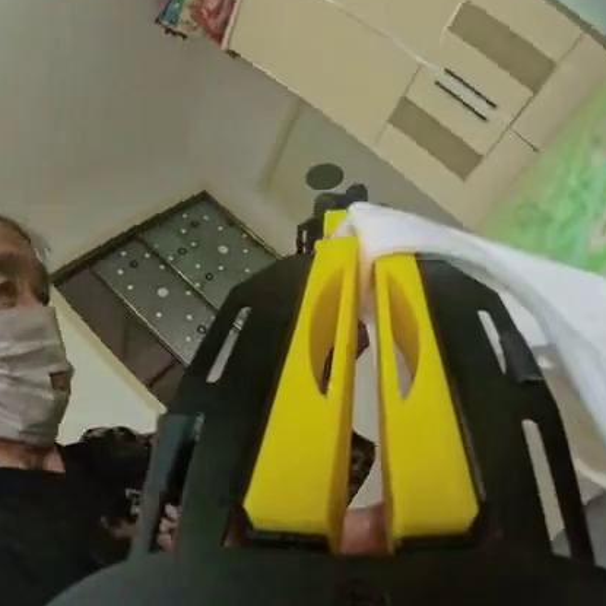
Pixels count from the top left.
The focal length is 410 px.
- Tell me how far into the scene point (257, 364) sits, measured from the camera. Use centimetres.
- It's 8.6 centimetres away.
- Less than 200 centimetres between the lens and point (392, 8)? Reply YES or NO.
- YES
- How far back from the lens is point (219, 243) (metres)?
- That's 2.963 metres.
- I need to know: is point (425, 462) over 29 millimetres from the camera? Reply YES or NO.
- YES
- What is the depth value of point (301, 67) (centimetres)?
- 170.2 centimetres from the camera.
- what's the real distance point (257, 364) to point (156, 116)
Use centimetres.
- About 331.4 centimetres apart.
